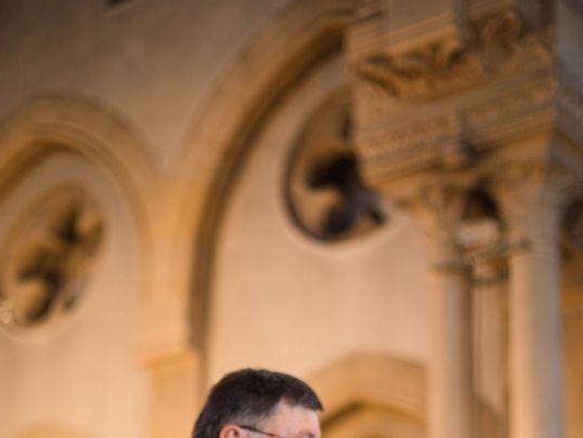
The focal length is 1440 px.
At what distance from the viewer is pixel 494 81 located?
8293 millimetres

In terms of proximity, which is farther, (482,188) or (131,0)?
(131,0)

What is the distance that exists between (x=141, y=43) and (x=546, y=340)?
5.70 meters

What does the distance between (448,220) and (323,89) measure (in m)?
2.89

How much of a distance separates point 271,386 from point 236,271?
7914 millimetres

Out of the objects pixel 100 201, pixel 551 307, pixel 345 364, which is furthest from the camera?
pixel 100 201

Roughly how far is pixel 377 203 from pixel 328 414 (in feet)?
5.28

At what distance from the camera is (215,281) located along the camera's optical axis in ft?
37.4

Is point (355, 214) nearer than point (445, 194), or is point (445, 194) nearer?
point (445, 194)

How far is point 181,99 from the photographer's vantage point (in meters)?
11.9

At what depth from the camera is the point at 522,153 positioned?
823 cm

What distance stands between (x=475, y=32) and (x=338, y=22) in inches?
112

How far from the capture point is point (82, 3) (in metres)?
13.1

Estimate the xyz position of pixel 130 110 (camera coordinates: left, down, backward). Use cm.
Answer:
(137, -92, -1225)

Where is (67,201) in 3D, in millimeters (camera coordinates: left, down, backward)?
(2043, -159, -13086)

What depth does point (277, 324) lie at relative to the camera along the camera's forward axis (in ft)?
35.3

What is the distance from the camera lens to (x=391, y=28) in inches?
322

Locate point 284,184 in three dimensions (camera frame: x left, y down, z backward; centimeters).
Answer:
(5, -27, -1113)

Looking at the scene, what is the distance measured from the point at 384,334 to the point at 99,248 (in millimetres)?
3417

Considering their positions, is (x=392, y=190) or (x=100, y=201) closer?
(x=392, y=190)

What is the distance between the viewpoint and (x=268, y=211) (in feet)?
36.7

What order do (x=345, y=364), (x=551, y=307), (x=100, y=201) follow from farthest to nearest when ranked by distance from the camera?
1. (x=100, y=201)
2. (x=345, y=364)
3. (x=551, y=307)

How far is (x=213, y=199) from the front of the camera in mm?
11476
